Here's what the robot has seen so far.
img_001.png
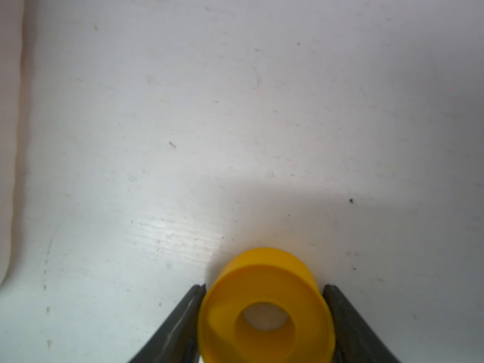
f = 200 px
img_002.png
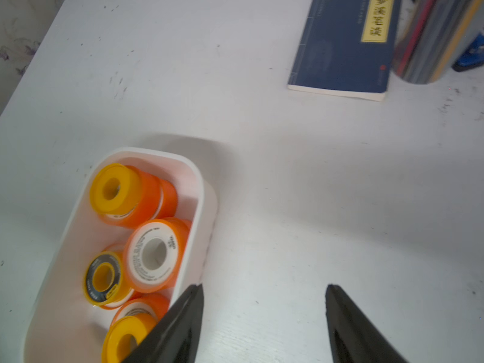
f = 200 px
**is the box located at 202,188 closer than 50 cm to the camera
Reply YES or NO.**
YES

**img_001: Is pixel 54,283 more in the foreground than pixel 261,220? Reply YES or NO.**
NO

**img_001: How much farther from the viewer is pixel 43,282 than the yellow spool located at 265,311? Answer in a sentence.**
The depth gap between the yellow spool located at 265,311 and the farther pixel 43,282 is 2.7 cm.

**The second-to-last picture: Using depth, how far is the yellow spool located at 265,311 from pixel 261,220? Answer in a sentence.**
Going straight from the yellow spool located at 265,311 to pixel 261,220 covers 3.8 cm.

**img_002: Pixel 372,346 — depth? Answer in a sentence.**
The camera sees pixel 372,346 at a depth of 5.8 cm.

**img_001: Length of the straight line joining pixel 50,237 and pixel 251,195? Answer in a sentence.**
Measured point to point, pixel 50,237 and pixel 251,195 are 10.7 cm apart.

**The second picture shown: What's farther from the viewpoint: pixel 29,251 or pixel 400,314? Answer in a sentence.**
Of the pair pixel 29,251 and pixel 400,314, the one farther out is pixel 29,251.

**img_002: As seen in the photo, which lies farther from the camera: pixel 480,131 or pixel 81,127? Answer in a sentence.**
Seen from the camera, of pixel 480,131 and pixel 81,127 the further one is pixel 81,127.

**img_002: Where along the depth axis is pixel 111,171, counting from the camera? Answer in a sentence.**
The depth at pixel 111,171 is 26.0 cm.

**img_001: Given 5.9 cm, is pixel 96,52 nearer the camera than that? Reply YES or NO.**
NO

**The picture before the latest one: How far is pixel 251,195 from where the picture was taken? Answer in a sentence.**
Measured from the camera, pixel 251,195 is 9.6 cm away.

